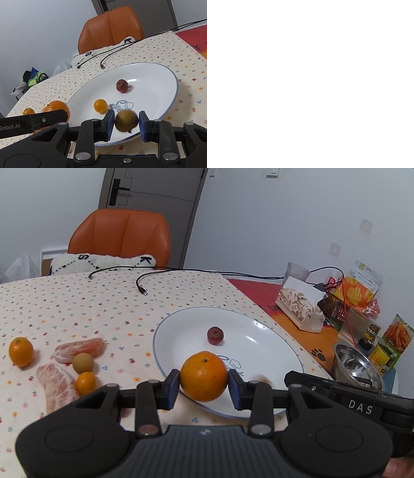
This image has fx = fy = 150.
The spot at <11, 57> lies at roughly 195.4 centimeters from the camera.
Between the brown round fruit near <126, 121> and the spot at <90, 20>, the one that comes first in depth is the brown round fruit near <126, 121>.
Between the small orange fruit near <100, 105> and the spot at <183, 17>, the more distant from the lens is the spot at <183, 17>.
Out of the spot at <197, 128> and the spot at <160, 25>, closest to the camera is the spot at <197, 128>.
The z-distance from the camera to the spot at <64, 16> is 165.2 centimeters.
